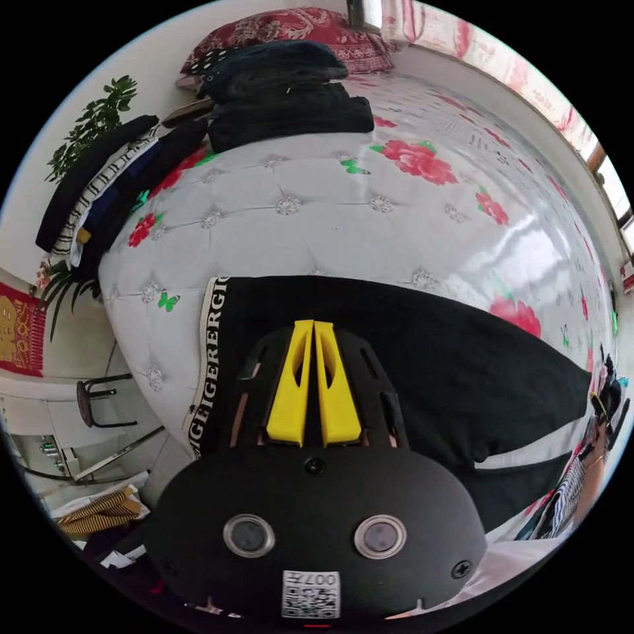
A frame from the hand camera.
The distance between the lens and the surface at (309, 247) is 231 millimeters.
From the viewpoint of this photo, the surface at (376, 266) is 221 millimeters away.
The estimated depth of the surface at (454, 218) from the camera is 234 millimeters.
The surface at (269, 273) has a depth from the camera of 226 millimeters.
The estimated depth of the surface at (310, 204) from the camera is 246 millimeters.
